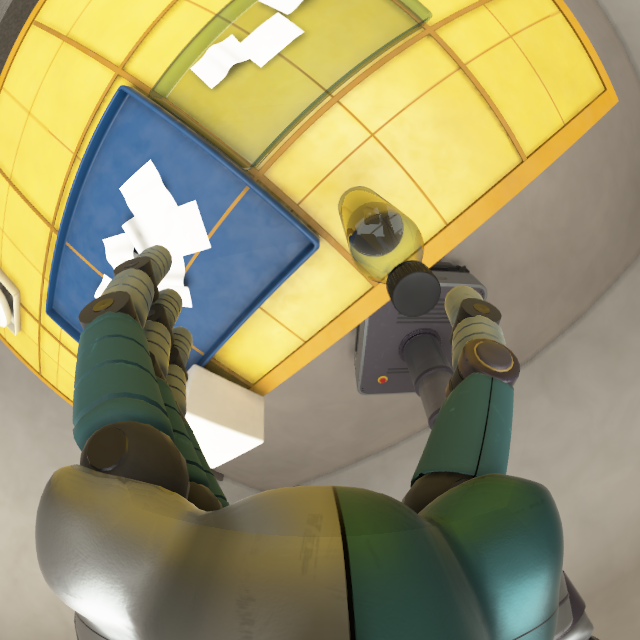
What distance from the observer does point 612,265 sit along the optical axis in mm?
1156

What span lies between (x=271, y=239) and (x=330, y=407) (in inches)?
62.44

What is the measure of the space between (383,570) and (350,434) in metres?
2.21

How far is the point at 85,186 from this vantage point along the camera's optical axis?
14.15 inches

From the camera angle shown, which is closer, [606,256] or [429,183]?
[429,183]

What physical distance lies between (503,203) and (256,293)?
1.601 ft

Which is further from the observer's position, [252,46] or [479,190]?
[479,190]

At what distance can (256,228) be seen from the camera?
0.43 metres

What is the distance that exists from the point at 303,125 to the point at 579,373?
2.06m

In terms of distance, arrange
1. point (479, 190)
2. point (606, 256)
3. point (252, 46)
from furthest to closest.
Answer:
point (606, 256) → point (479, 190) → point (252, 46)

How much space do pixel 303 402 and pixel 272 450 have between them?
76.3 cm

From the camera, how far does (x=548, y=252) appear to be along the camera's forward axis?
116.6cm

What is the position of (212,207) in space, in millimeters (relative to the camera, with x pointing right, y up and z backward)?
(-179, 187, -409)

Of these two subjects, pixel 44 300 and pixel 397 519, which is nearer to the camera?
pixel 397 519

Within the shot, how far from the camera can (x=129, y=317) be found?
0.316 feet

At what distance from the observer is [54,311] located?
515 mm

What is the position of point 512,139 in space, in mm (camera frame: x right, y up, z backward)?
(332, 312, -322)

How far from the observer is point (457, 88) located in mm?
291

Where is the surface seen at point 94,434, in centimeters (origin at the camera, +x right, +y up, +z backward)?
(-5.5, -2.8, -4.7)

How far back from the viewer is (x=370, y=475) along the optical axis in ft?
6.88

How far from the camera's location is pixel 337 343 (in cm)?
152.0

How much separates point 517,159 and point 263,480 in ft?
10.48

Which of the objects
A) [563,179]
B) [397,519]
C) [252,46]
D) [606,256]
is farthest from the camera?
[606,256]
